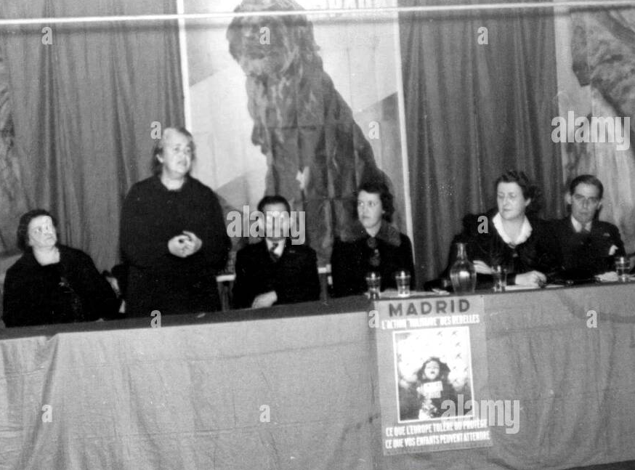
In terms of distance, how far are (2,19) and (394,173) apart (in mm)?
2104

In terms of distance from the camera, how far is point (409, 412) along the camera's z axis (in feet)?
9.84

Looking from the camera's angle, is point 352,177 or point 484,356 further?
point 352,177

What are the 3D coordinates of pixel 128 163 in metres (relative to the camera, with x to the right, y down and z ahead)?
(-0.92, -0.35, 4.40)

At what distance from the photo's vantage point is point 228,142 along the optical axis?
181 inches

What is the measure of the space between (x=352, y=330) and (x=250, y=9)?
217 centimetres

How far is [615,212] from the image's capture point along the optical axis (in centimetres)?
491

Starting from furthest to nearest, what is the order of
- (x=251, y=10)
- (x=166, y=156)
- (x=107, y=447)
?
(x=251, y=10)
(x=166, y=156)
(x=107, y=447)

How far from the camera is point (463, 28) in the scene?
4799 millimetres

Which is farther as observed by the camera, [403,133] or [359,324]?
[403,133]

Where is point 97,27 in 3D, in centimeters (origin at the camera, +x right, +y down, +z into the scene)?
(-105, -100, 435)

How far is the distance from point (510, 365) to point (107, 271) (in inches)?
83.5

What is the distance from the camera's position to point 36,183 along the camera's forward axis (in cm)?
429

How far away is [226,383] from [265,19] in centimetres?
226

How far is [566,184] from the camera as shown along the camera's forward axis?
4.98 meters

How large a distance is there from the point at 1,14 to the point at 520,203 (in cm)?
249

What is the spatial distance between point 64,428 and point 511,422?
1.46 meters

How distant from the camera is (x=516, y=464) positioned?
3.07m

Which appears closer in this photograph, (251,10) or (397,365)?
(397,365)

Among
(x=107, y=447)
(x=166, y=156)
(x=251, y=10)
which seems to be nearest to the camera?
(x=107, y=447)

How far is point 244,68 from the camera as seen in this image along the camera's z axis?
458 cm

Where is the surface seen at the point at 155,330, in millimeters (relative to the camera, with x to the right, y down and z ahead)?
(-515, 303, 2877)

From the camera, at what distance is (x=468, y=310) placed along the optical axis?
3077 millimetres
